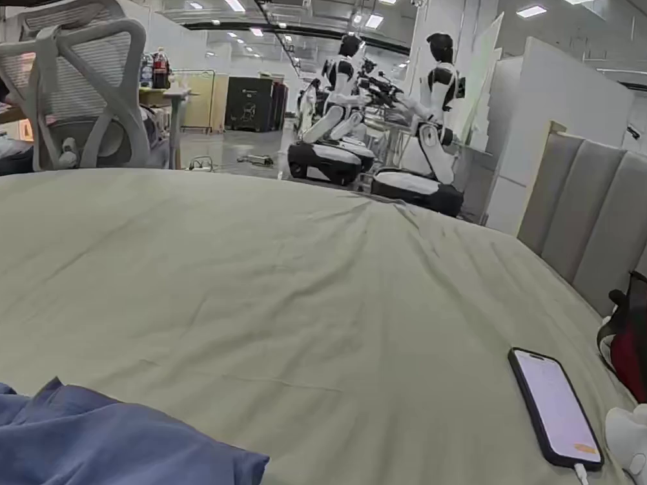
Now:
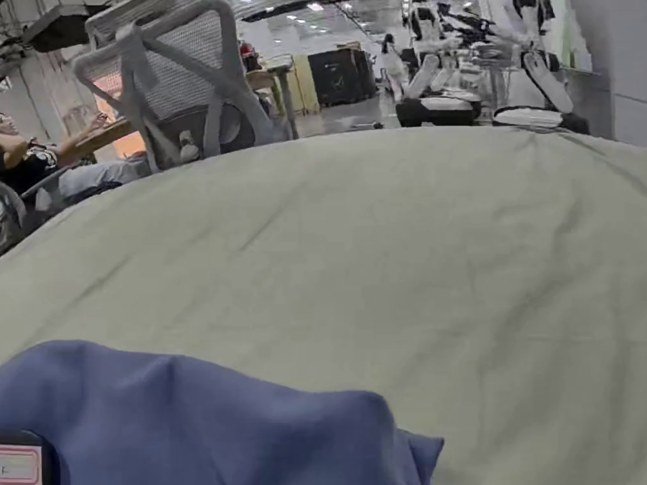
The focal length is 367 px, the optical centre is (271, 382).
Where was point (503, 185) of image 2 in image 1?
[284, 249]
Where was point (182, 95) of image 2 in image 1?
[78, 103]
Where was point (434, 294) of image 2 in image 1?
[153, 333]
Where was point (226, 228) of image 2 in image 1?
[52, 253]
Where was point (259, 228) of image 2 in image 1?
[74, 258]
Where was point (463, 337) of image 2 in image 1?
[152, 366]
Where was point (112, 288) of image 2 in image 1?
out of view
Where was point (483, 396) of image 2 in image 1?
[141, 404]
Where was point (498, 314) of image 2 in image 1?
[187, 353]
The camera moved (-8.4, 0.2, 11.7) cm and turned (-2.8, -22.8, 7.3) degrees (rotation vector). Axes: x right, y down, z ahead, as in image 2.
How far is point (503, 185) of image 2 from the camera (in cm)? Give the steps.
In image 1: (284, 249)
Lens distortion: too large to triangulate
Depth ≈ 32.8 cm
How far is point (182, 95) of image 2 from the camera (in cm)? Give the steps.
In image 1: (78, 103)
Lens distortion: too large to triangulate
Depth ≈ 84.3 cm
